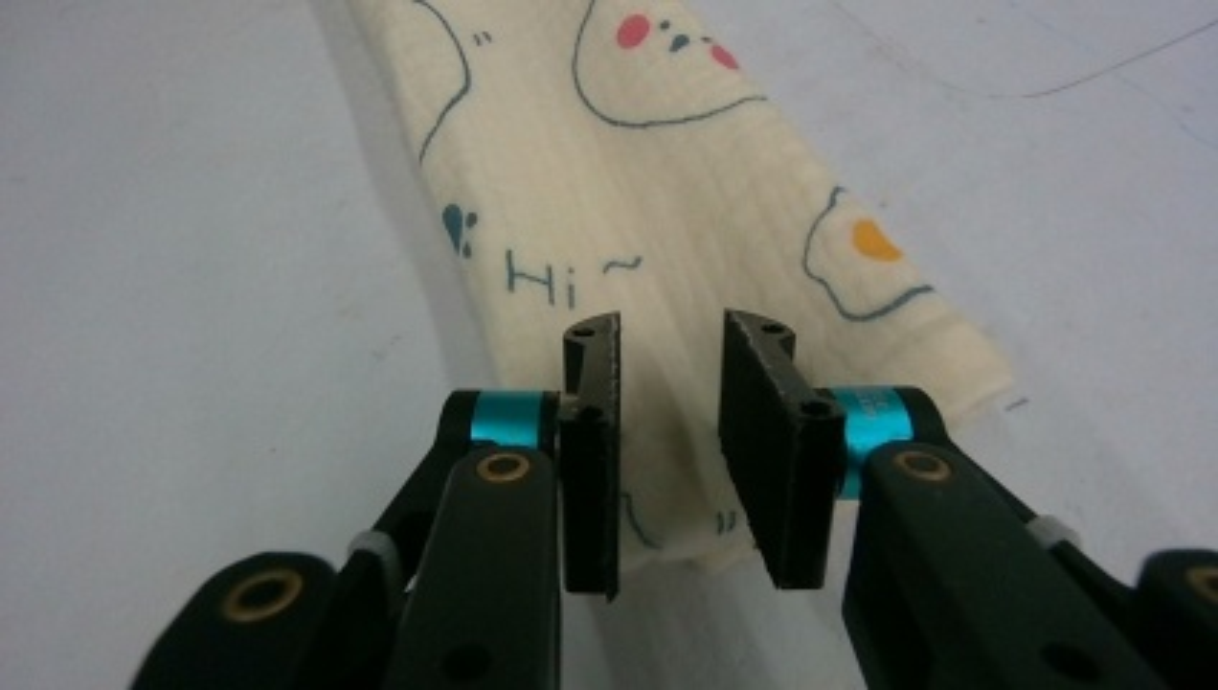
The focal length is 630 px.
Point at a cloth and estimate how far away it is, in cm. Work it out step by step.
Position in the image: (636, 194)
Edges: (486, 326), (785, 122)
Size in pixels = sqrt((785 - 486)**2 + (326 - 122)**2) = 362 px
Actual size ~ 7.3 cm
Distance = focal length * actual size / size in pixels = 630 * 7.3 / 362 = 12.7 cm
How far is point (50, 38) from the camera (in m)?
0.20
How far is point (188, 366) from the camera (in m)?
0.13
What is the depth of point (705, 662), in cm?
9.7
